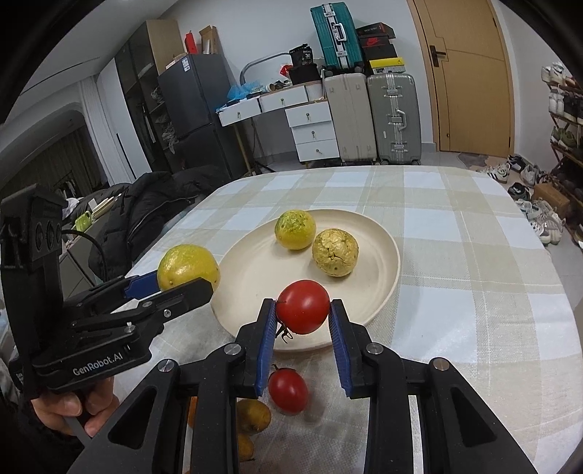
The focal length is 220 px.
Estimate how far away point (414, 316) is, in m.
0.17
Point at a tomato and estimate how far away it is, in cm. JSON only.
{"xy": [302, 305], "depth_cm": 10.7}
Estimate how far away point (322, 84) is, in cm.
135.5
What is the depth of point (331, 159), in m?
1.82
